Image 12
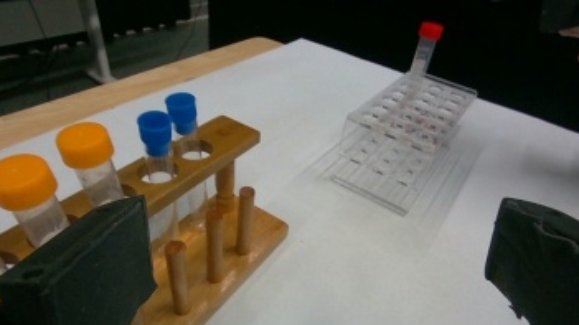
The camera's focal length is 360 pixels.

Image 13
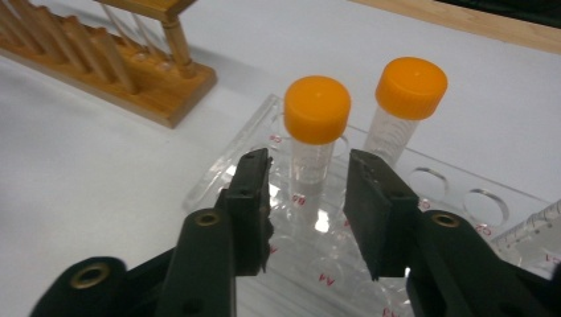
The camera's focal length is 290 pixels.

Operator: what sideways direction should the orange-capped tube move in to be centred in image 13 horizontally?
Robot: left
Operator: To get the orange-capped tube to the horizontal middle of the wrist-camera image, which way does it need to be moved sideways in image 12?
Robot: right
